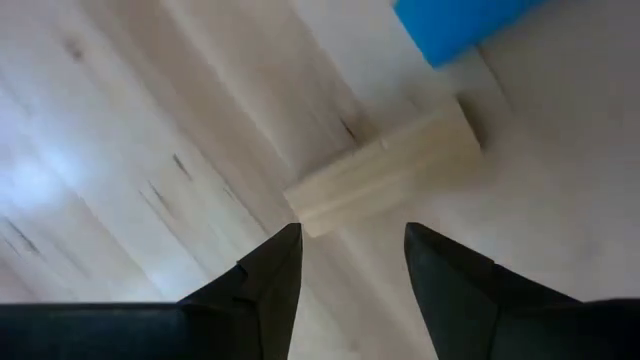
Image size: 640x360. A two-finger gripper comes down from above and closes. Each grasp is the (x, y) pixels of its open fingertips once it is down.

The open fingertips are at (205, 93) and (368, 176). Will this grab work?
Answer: No

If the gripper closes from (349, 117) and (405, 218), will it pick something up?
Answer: Yes

